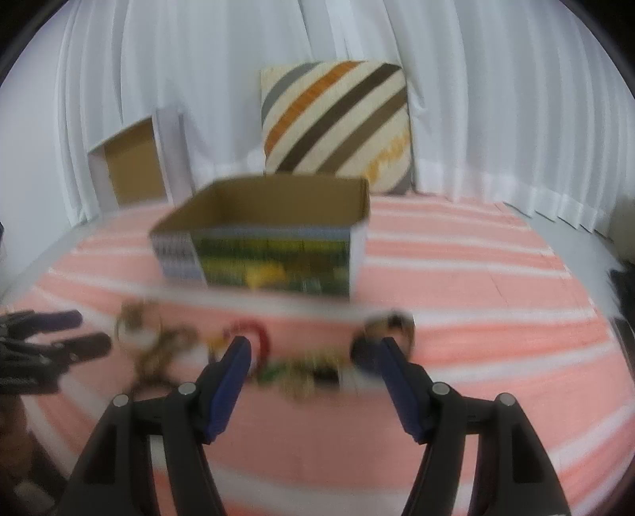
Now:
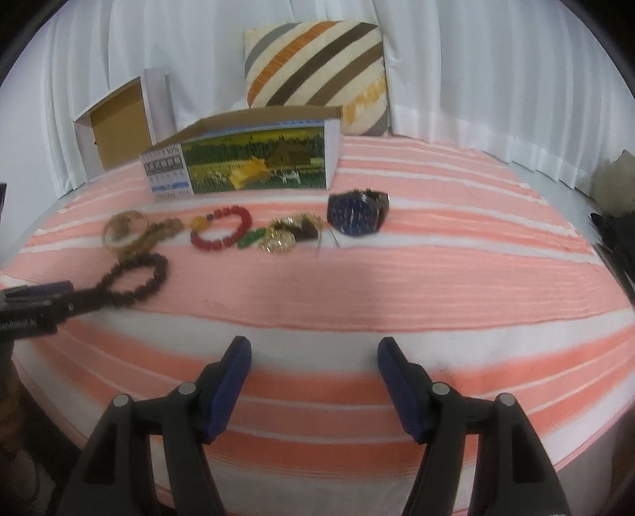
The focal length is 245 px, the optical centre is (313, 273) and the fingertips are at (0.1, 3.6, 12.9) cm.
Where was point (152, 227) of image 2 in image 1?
[167, 333]
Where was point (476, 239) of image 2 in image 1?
[495, 364]
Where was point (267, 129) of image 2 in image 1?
[286, 236]
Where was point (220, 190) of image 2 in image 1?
[235, 287]
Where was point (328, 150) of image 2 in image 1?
[354, 260]
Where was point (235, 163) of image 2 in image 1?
[250, 261]
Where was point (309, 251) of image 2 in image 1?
[329, 399]
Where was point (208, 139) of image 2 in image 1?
[220, 238]
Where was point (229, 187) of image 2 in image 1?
[246, 287]
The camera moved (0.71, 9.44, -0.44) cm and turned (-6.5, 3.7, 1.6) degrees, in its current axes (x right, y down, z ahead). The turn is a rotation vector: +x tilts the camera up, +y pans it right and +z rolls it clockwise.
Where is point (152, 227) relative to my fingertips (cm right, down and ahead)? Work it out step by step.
Same point in image 1: (167, 333)
Lens distortion: too large to triangulate
Depth by eye ≈ 22.6 cm
Right of the camera ≈ -17.9 cm
Down from the camera ≈ -5.1 cm
Offset = (right, down, depth) − fingertips = (-17.9, -5.1, 22.6) − (0.1, 3.6, 12.9) = (-18.0, -8.7, 9.7) cm
If I closed now, would that point be between the fingertips? no
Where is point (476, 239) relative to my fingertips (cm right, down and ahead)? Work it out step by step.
Same point in image 1: (495, 364)
Lens distortion: too large to triangulate
Depth by eye ≈ 19.7 cm
Right of the camera ≈ 15.7 cm
Down from the camera ≈ -3.2 cm
Offset = (right, down, depth) − fingertips = (15.7, -3.2, 19.7) − (0.1, 3.6, 12.9) = (15.6, -6.8, 6.8) cm
If I closed now, would that point be between the fingertips? no
